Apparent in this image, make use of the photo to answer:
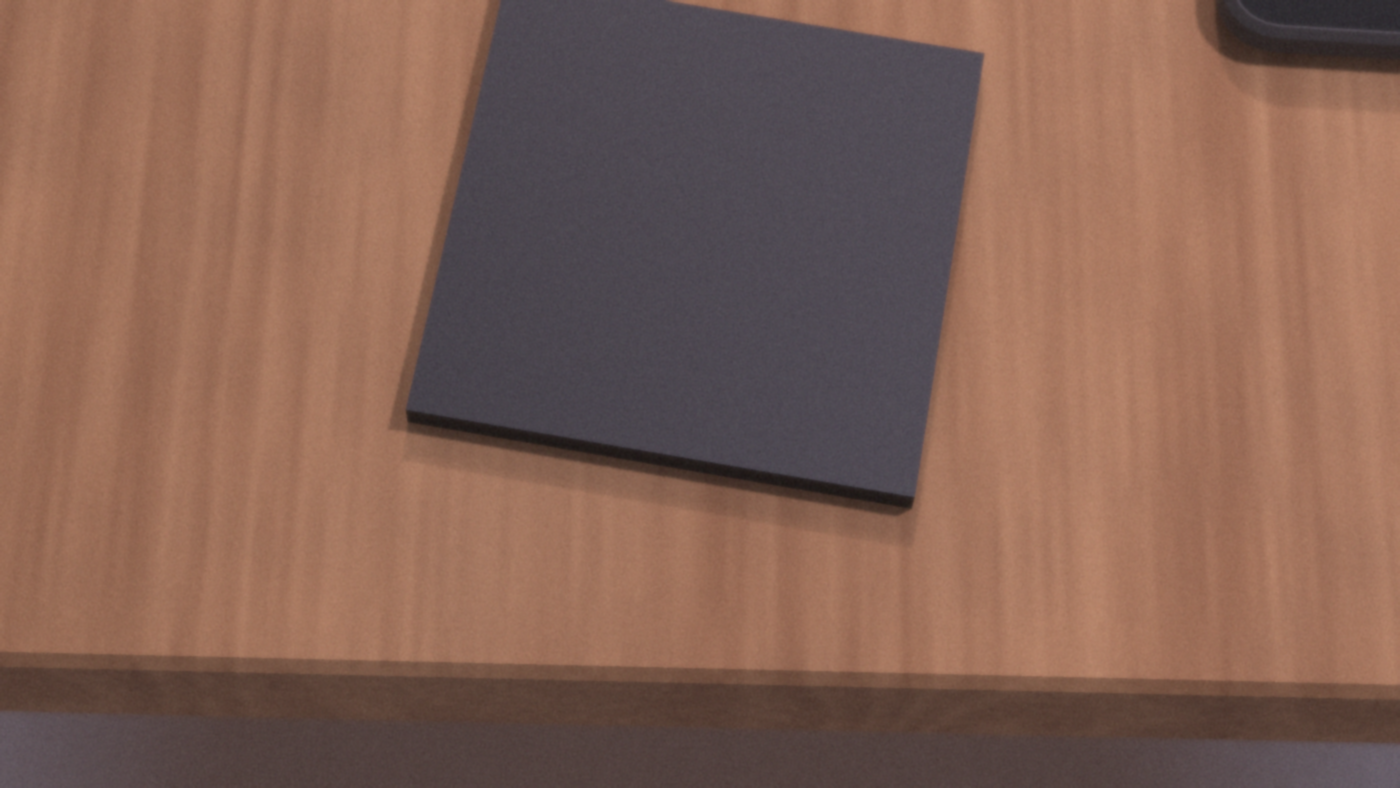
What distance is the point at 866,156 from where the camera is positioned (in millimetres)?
550

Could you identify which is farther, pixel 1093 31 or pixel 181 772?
pixel 181 772

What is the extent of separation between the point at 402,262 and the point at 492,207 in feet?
0.061

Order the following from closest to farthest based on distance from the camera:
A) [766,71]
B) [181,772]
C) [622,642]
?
[622,642], [766,71], [181,772]

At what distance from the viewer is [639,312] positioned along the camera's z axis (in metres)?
0.536

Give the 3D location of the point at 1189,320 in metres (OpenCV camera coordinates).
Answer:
(0.086, -0.013, 0.545)

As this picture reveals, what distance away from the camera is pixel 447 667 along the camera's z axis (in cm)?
51.6

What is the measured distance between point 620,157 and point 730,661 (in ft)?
0.310

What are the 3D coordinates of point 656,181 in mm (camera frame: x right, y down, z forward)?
(-8, -38, 547)

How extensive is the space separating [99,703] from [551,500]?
3.38 inches

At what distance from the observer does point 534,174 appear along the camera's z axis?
54.7 centimetres

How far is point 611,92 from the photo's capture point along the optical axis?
55.4cm

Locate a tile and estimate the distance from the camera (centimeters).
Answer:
(703, 244), 54.2 centimeters

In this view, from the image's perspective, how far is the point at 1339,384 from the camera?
541 millimetres

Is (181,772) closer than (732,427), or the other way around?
(732,427)

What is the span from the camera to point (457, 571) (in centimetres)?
52.2

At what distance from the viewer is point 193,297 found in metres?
0.541
